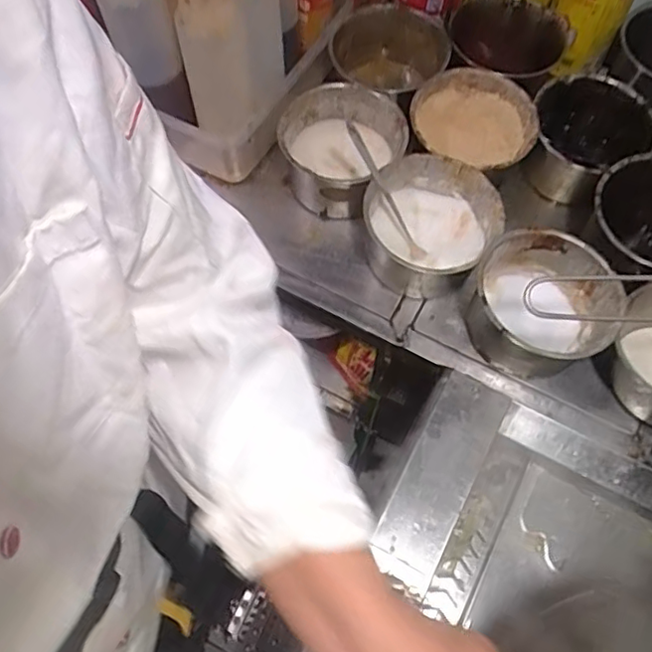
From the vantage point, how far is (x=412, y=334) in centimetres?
70.4

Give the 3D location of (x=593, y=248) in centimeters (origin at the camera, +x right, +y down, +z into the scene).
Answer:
(28.9, -8.3, 64.6)

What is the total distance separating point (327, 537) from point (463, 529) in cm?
36.5

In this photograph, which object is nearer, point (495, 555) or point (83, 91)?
point (83, 91)

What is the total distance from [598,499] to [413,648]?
414 millimetres

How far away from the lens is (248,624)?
1.273 metres

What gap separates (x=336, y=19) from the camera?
2.571ft

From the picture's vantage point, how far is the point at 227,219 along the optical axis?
0.392 meters

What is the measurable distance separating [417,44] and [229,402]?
0.664 m

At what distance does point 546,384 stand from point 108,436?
0.503 metres

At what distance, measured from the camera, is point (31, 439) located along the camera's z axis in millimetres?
252

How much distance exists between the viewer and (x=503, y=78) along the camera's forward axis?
0.758 metres

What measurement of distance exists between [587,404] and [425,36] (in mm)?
516

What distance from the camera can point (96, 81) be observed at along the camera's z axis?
0.250 meters

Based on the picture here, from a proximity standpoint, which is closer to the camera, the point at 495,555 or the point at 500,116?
the point at 495,555

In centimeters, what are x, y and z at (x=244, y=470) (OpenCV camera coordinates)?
(-4.5, 8.1, 33.6)

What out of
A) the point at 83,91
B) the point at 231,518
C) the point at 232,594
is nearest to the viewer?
the point at 83,91

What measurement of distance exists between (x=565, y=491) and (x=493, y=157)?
1.384ft

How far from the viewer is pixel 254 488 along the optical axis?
0.334 m

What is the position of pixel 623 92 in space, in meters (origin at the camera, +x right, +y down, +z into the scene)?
(0.374, -0.293, 0.755)

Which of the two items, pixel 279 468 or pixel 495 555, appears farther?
pixel 495 555

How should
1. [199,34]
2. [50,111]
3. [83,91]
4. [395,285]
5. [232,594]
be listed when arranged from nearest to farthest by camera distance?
[50,111] < [83,91] < [199,34] < [395,285] < [232,594]

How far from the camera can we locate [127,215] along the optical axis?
27.9 centimetres
